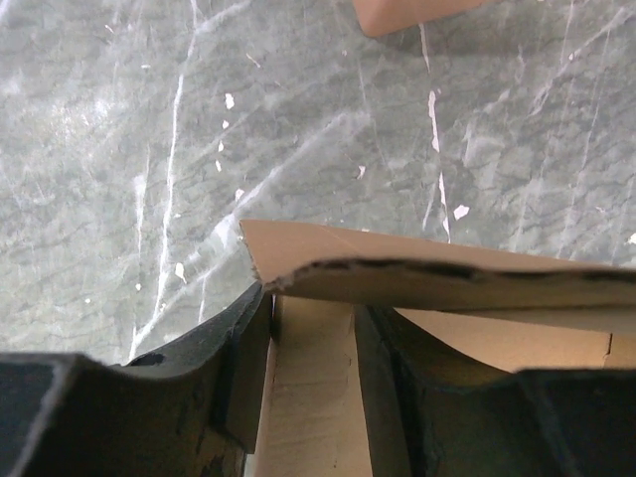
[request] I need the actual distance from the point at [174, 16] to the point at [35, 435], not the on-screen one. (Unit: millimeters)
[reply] Around 190 mm, point to point.
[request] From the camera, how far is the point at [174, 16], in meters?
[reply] 0.175 m or so.
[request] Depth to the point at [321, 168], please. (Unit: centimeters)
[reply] Roughly 19.1 cm from the viewpoint.
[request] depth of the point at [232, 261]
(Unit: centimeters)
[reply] 18.7 cm.
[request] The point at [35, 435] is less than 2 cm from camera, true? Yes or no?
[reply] no
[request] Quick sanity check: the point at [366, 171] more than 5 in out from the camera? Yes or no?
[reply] yes
